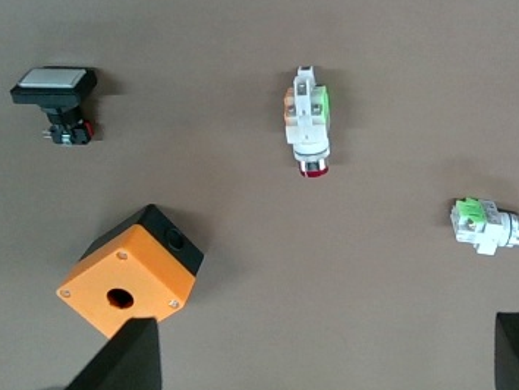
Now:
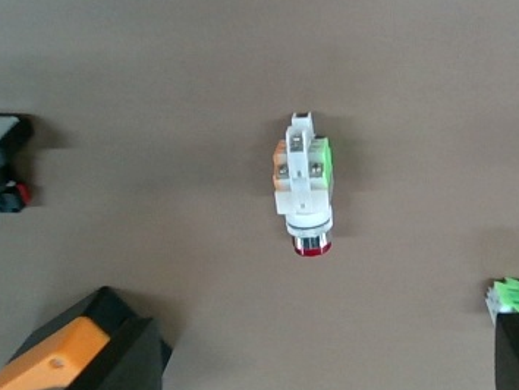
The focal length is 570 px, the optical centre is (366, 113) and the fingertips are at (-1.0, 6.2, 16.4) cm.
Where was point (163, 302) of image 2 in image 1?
[197, 217]
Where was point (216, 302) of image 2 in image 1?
[238, 217]
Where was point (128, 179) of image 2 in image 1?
[170, 118]
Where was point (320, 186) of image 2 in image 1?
[320, 122]
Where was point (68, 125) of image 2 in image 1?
[124, 76]
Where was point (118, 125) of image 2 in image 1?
[162, 76]
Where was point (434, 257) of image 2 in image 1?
[409, 181]
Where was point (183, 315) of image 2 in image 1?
[212, 228]
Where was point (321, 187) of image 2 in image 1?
[320, 122]
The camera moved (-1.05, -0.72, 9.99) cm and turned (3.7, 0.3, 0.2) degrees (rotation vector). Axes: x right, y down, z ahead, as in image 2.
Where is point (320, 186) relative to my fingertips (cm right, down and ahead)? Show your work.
In image 1: (320, 122)
Lens distortion: small
Corrected for the turn = (320, 122) rotated by (-3.7, -0.3, -0.2) degrees = (317, 159)
Disparity in y = 159 − 186 = -27 px
Pixels from centre = 159 − 113 = 46 px
Depth = (focal length × move down − pixels from centre × move ahead) ÷ disparity = (570 × (-0.72) − 46 × 9.99) ÷ (-27) = (-410.4 − 459.54) ÷ (-27) = -869.94 ÷ (-27) = 32.2 cm
Right of the camera = (x − centre x) × depth ÷ focal length = (320 − 366) × 32.2 ÷ 570 = -2.6 cm
Down from the camera = (y − centre y) × depth ÷ focal length = (186 − 113) × 32.2 ÷ 570 = 4.1 cm
From the fingertips = (right, down, depth) − fingertips = (-2.6, 4.1, 32.2) − (-1.0, 6.2, 16.4) = (-1.6, -2.1, 15.8) cm
Between the fingers? no
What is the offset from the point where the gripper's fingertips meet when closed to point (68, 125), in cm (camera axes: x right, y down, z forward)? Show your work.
In image 1: (124, 76)
Lens distortion: small
Corrected for the turn = (124, 76) rotated by (-3.7, -0.3, -0.2) degrees = (121, 114)
Disparity in x = 121 − 68 = 53 px
Pixels from centre = 121 − 366 = -245 px
Depth = (focal length × move right − pixels from centre × move ahead) ÷ disparity = (570 × (-1.05) − (-245) × 9.99) ÷ 53 = (-598.5 − (-2447.55)) ÷ 53 = 1849.05 ÷ 53 = 34.9 cm
Right of the camera ≈ -18.4 cm
Down from the camera ≈ 0.7 cm
From the fingertips = (right, down, depth) − fingertips = (-18.4, 0.7, 34.9) − (-1.0, 6.2, 16.4) = (-17.4, -5.5, 18.5) cm
Between the fingers? no
